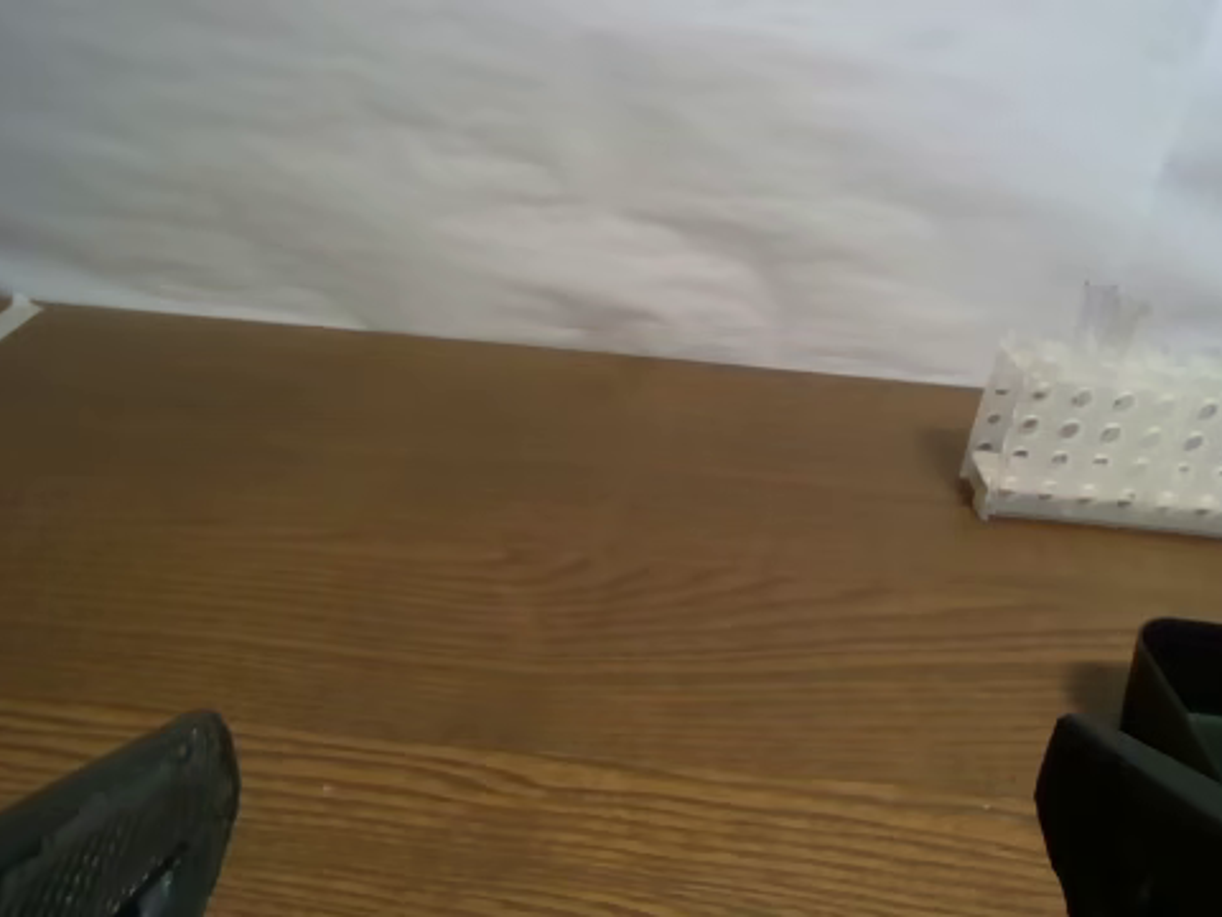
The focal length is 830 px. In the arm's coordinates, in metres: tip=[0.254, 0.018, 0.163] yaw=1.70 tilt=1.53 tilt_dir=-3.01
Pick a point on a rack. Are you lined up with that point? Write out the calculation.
Rack: pixel (1159, 447)
Going straight down, the gripper lands: below the picture
Error right in the picture ≈ 0.270 m
Error up in the picture ≈ 0.341 m
Picture right, in the arm's axes = (cos(yaw), sin(yaw)) = (cos(1.70), sin(1.70)) = (-0.129, 0.992)
Picture up, in the arm's axes = (-sin(yaw), cos(yaw)) = (-0.992, -0.129)
Move = error right × picture right + error up × picture up = 0.270 × (-0.129, 0.992) + 0.341 × (-0.992, -0.129) = (-0.373, 0.224) m
New position = tip + move = (0.254, 0.018) + (-0.373, 0.224) = (-0.119, 0.242) m
Length of the move = √((-0.373)² + 0.224²) = 0.435 m
Lined up (within 0.02 m)? 0.435 ≥ 0.02, so no
